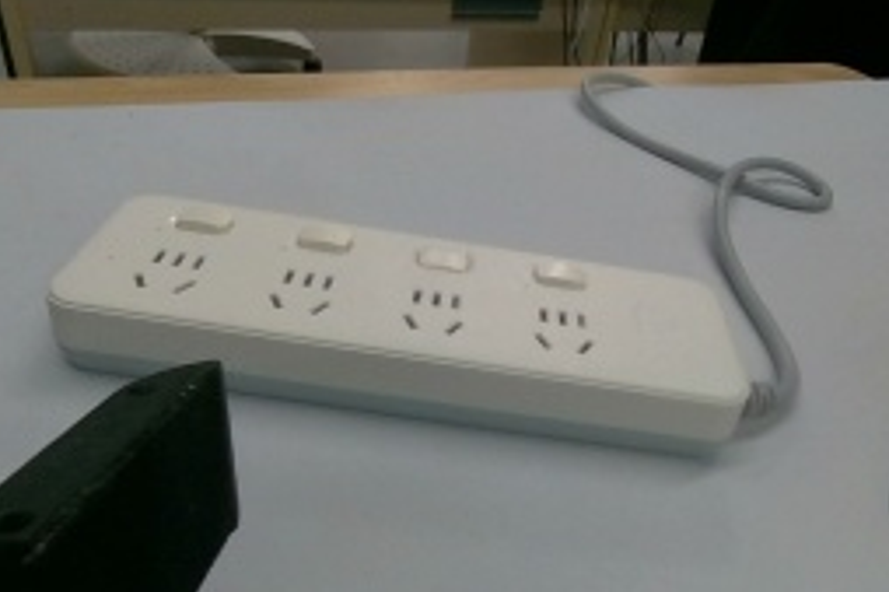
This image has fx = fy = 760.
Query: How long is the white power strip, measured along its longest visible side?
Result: close to 0.217 metres
